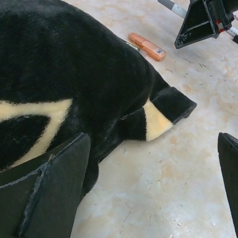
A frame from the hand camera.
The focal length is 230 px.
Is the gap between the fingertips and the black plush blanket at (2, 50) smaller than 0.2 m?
Yes
